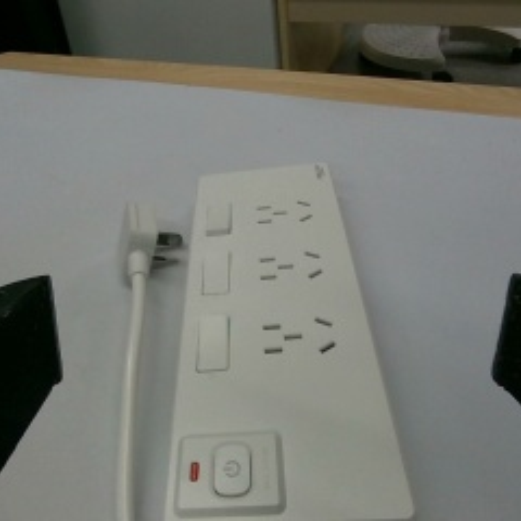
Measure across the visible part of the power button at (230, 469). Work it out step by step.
Real size: about 1.3 cm
Edges: (213, 469), (250, 469)
Size in pixels = 250 - 213 = 37 px
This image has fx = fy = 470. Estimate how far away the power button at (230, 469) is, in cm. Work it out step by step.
Depth = focal length * real size / size in pixels = 470 * 1.3 / 37 = 16.5 cm
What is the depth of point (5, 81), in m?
0.556
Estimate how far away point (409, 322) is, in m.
0.236
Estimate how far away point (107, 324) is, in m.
0.260
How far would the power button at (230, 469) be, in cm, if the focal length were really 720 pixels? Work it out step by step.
Depth = focal length * real size / size in pixels = 720 * 1.3 / 37 = 25.3 cm
